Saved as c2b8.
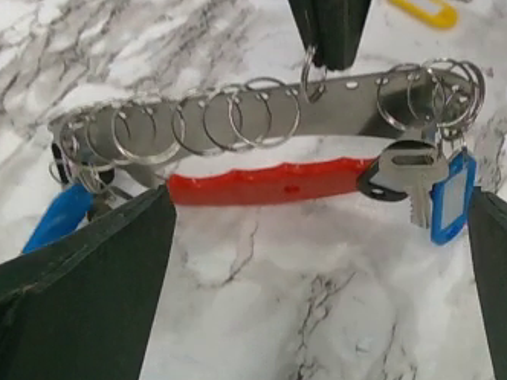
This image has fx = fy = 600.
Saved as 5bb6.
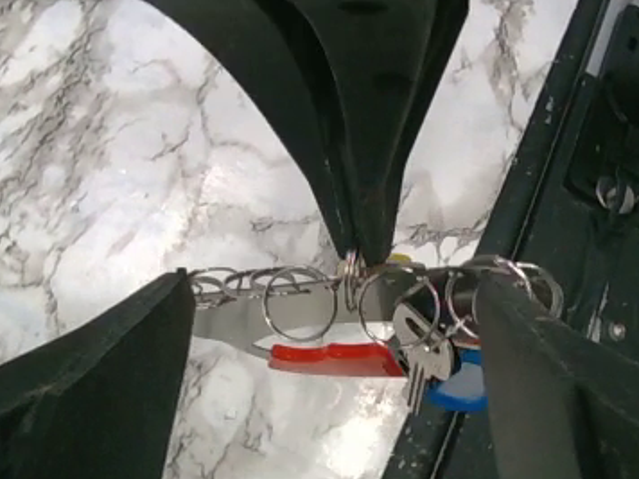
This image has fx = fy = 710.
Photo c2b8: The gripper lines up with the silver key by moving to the right.
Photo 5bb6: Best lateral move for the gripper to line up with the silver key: right.
